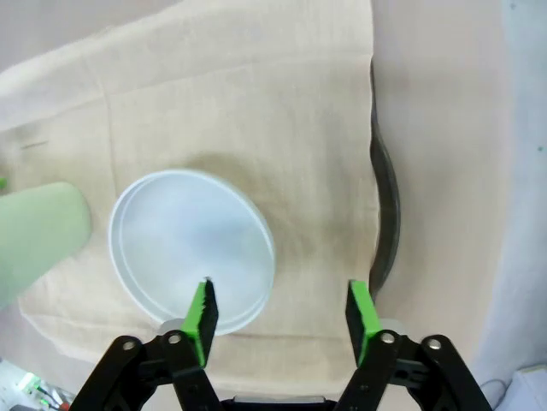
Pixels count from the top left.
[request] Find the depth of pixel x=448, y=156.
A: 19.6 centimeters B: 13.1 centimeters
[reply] A
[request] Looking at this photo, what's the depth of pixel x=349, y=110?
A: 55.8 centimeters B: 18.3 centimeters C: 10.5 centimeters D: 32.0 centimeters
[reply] B
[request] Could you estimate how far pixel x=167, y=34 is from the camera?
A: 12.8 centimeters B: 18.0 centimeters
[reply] B
